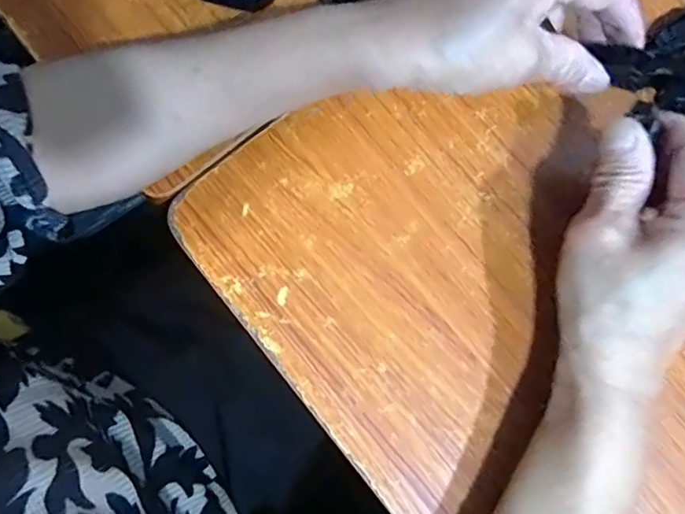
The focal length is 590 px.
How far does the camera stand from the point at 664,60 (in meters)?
0.345

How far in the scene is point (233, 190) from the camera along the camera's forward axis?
1.085 ft

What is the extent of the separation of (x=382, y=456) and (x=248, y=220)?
144mm

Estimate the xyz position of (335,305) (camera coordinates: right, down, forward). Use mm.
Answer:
(-4, 26, 325)

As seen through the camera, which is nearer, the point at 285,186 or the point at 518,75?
the point at 518,75

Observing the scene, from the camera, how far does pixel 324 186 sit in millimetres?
335

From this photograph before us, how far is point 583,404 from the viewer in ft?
0.900

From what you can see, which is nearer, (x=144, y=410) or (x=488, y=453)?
(x=488, y=453)

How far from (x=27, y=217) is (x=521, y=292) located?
0.854ft

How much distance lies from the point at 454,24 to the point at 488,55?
0.022 m

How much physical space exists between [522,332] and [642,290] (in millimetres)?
82

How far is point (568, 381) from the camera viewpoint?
0.913 ft

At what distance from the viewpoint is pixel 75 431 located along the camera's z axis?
0.273m

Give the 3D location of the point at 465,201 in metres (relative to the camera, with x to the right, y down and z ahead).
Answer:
(0.070, -0.032, 0.339)

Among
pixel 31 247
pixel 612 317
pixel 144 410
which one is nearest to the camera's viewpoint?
pixel 612 317

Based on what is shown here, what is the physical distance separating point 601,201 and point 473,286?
85 millimetres

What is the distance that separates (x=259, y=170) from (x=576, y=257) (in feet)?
0.563

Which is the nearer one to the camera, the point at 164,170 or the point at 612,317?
the point at 612,317

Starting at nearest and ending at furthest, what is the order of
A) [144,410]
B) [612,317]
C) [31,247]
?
[612,317], [31,247], [144,410]

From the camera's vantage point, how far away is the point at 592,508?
27.2 cm

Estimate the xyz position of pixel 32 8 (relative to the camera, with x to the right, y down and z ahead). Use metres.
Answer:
(-0.190, -0.152, 0.345)

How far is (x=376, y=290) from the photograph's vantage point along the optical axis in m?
0.327

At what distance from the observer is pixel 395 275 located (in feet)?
1.081
